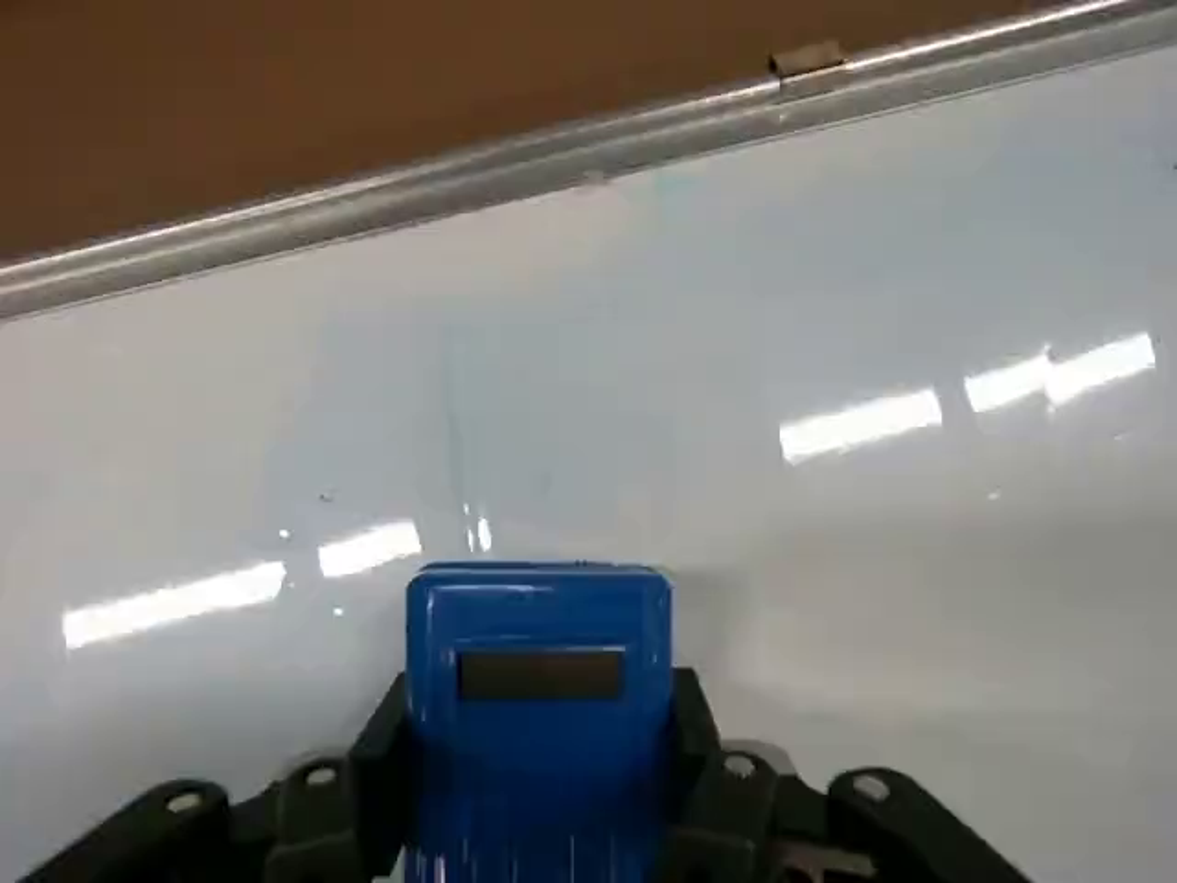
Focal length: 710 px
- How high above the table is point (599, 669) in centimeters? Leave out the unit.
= 3.9
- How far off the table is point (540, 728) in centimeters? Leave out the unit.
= 3.9
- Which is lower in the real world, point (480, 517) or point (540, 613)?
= point (480, 517)
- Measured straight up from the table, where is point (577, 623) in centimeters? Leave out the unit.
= 4.0
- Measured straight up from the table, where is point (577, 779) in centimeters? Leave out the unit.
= 3.7
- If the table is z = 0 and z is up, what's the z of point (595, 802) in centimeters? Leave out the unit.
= 3.7
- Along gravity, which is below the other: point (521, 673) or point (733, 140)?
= point (733, 140)
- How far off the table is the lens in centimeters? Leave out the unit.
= 17.0
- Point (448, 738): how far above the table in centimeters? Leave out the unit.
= 4.1
